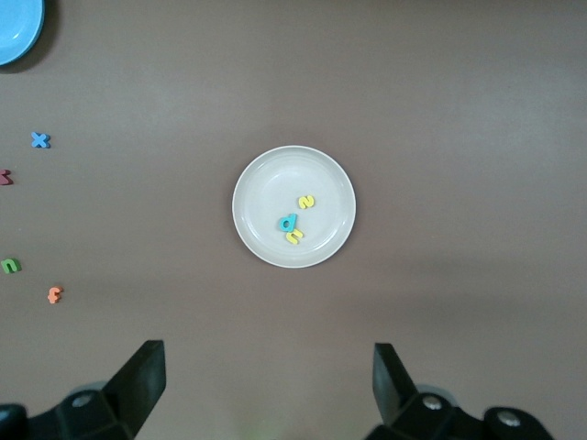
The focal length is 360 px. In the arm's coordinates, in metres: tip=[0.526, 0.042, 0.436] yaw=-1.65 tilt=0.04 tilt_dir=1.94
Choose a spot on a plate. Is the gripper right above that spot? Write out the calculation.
Plate: at (288, 173)
Where the gripper would land: (295, 223)
Gap right in the picture ≈ -0.010 m
Gap up in the picture ≈ 0.081 m
Picture right, in the arm's axes = (cos(yaw), sin(yaw)) = (cos(-1.65), sin(-1.65)) = (-0.079, -0.997)
Picture up, in the arm's axes = (-sin(yaw), cos(yaw)) = (0.997, -0.079)
Move = gap right × picture right + gap up × picture up = -0.010 × (-0.079, -0.997) + 0.081 × (0.997, -0.079) = (0.082, 0.004) m
New position = tip + move = (0.526, 0.042) + (0.082, 0.004) = (0.608, 0.046) m
Length of the move = √(0.082² + 0.004²) = 0.082 m
Lined up (within 0.02 m)? 0.082 ≥ 0.02, so no
